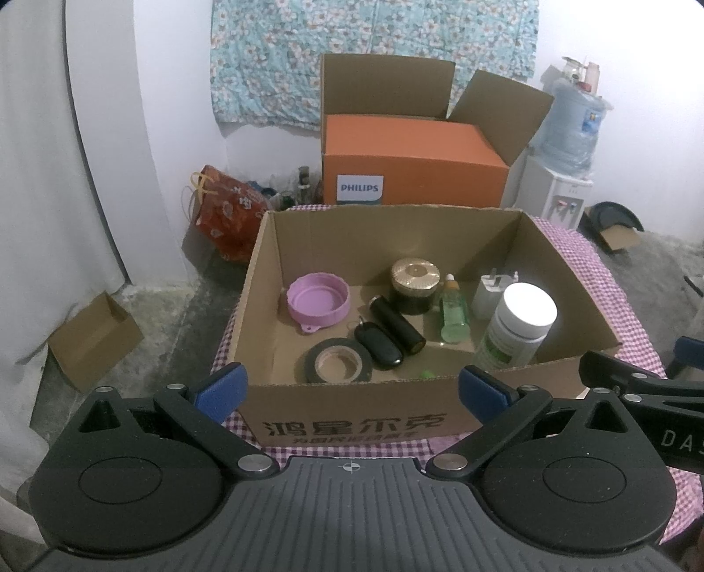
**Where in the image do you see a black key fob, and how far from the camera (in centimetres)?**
(379,346), 33 cm

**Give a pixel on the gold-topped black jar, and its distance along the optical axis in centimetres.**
(415,282), 35 cm

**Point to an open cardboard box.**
(352,423)

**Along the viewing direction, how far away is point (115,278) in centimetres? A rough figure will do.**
~99 cm.

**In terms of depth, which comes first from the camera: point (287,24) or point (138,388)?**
Point (138,388).

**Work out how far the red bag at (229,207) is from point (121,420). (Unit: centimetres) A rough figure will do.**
~97 cm.

